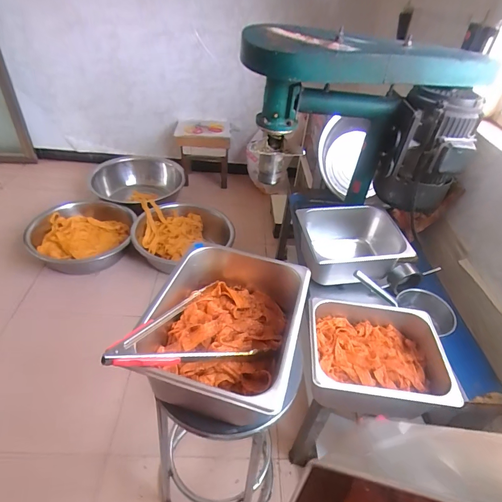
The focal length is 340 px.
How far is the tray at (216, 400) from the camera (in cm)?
66.7
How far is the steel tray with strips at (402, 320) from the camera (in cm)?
86.9
